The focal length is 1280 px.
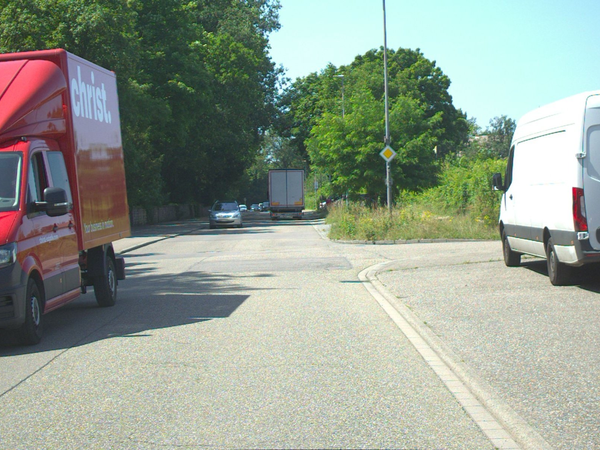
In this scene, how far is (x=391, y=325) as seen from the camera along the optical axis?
14.6 metres

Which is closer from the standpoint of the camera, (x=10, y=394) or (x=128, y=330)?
(x=10, y=394)

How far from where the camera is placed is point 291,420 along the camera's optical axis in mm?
8611

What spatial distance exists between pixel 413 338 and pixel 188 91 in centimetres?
6413

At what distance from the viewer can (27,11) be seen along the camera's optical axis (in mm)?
55668

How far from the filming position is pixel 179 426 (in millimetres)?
8399

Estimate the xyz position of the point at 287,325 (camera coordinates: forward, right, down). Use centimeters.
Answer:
(1466, -14, 114)

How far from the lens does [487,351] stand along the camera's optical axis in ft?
38.8

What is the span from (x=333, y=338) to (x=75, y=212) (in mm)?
3148

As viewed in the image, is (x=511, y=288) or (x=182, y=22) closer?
(x=511, y=288)

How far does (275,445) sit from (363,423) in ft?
2.79

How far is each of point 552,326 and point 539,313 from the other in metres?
1.35

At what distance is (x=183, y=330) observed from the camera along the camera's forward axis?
46.7 ft

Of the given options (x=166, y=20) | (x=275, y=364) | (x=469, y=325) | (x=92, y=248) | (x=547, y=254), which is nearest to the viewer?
(x=275, y=364)

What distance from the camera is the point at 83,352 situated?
12.4m

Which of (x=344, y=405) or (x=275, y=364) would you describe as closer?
(x=344, y=405)

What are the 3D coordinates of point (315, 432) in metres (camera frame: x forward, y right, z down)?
(8.18, 0.10, 1.31)

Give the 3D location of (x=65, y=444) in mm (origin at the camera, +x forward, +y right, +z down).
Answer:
(7808, -1420, 1324)

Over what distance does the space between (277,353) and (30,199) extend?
347cm

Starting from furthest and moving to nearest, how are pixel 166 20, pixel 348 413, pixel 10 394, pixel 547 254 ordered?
1. pixel 166 20
2. pixel 547 254
3. pixel 10 394
4. pixel 348 413

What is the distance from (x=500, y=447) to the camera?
773 cm

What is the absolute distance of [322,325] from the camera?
1463 cm

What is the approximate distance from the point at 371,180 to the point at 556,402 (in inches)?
2006
